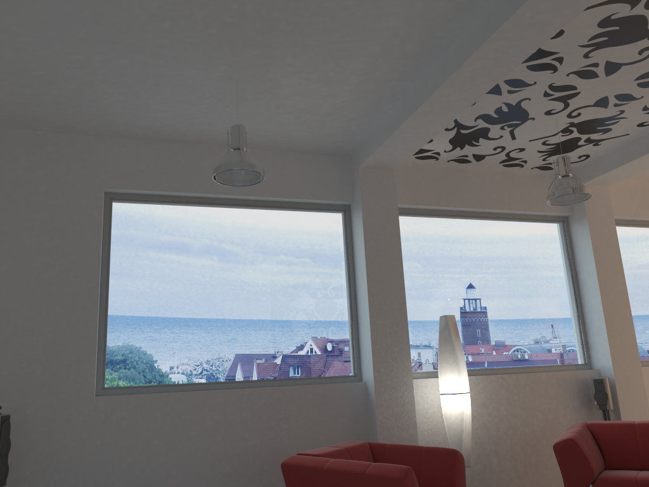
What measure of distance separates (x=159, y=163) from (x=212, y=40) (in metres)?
1.75

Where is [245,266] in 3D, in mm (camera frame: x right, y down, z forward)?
(-759, 216, 5404)

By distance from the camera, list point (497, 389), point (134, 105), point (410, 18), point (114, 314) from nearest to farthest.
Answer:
point (410, 18) → point (134, 105) → point (114, 314) → point (497, 389)

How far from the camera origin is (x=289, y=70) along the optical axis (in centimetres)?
422

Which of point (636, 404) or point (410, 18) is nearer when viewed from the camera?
point (410, 18)

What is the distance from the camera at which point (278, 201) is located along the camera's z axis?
5.64m

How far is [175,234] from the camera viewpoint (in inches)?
207

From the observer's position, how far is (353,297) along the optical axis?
5.65 metres

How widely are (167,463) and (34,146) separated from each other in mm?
2968

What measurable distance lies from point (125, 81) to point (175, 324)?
6.98ft

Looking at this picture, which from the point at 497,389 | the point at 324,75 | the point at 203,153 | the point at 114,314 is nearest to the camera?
the point at 324,75

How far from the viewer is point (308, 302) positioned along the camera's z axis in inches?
217

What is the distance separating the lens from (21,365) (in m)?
4.49

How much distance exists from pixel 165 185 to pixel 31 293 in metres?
1.46

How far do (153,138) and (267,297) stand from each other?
1.83 m

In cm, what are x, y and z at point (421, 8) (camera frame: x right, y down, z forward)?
(62, -150, 359)

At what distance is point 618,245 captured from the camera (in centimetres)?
652

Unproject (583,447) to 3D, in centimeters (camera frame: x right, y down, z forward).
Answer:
(209, 165, 455)

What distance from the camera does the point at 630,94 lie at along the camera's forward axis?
4870mm

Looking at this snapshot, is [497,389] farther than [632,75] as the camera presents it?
Yes

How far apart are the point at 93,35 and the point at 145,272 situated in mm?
2150

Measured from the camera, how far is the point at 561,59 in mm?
4275

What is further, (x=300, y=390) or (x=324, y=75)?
(x=300, y=390)
